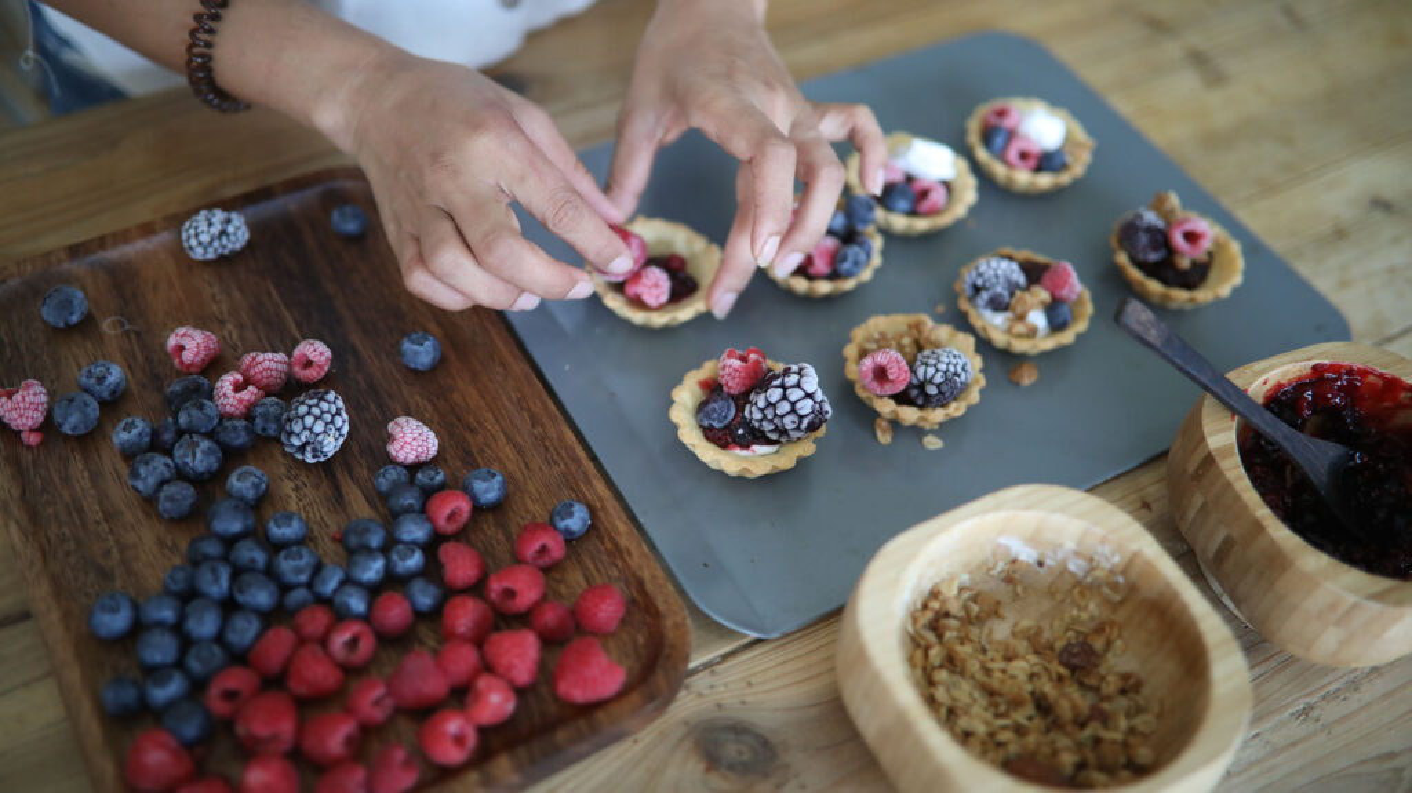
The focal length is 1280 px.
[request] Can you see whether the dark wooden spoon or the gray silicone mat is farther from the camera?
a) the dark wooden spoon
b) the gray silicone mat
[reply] b
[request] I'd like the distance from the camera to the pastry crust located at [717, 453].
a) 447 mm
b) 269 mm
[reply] a
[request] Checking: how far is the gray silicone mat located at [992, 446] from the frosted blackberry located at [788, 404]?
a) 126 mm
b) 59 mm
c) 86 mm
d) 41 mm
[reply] c
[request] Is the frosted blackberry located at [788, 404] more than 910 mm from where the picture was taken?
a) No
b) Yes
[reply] a
